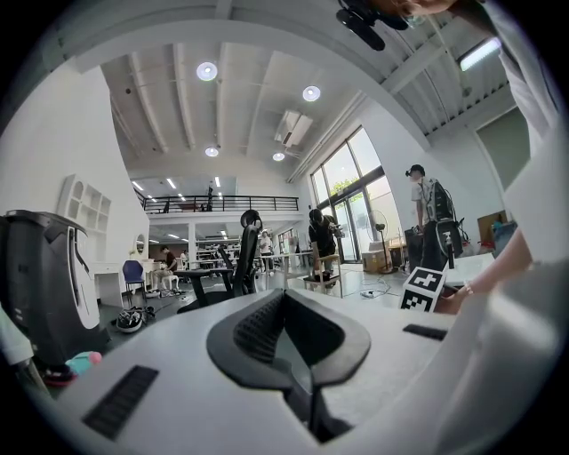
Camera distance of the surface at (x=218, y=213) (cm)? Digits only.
547.3
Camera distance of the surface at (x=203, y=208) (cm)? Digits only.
554.2
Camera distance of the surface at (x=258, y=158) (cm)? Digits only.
674.5
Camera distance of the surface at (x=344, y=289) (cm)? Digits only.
220.6
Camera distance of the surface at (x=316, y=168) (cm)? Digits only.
615.5
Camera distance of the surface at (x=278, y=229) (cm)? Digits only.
786.4
